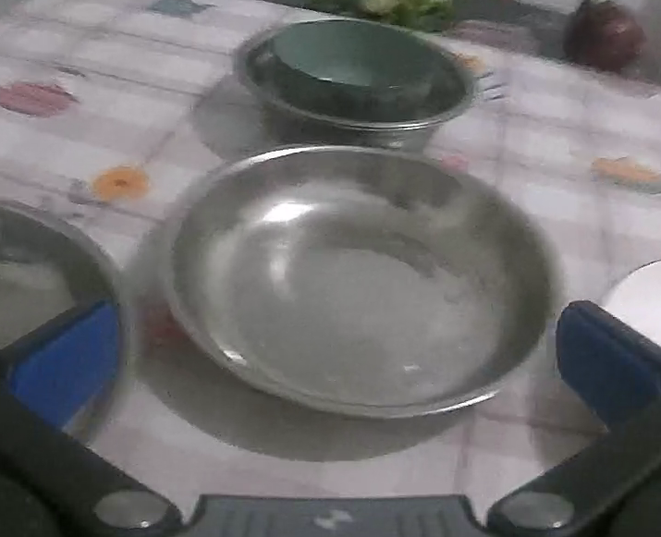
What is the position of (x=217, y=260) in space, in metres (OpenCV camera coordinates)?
(-0.058, -0.004, 0.352)

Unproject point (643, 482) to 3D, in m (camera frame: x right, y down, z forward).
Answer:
(0.032, 0.024, 0.065)

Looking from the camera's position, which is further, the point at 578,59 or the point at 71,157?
the point at 578,59

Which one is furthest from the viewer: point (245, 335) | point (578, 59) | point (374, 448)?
point (578, 59)

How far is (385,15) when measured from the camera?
2.530 ft

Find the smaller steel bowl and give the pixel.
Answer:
(362, 275)

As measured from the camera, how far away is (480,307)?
35.5cm

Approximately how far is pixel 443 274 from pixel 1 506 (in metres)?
0.327

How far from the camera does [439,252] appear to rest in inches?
15.03

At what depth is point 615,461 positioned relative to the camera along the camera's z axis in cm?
6.8

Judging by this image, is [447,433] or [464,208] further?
[464,208]

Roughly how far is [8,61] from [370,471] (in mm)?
446

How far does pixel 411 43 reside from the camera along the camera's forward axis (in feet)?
1.559

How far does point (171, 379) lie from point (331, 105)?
0.203m

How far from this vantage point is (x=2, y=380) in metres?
0.088

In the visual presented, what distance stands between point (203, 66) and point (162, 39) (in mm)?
64

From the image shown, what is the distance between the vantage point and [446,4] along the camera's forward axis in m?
0.770

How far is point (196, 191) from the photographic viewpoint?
0.353 metres
